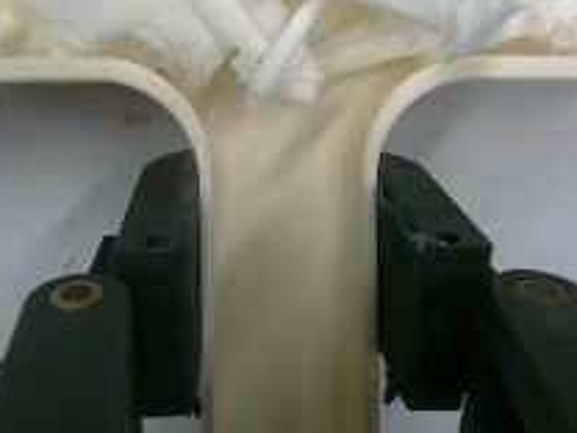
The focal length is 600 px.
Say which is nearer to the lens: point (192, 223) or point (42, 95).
point (192, 223)

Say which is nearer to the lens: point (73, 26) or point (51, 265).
point (73, 26)

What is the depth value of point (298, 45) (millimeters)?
88

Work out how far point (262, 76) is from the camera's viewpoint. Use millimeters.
88

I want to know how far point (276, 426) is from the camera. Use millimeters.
95

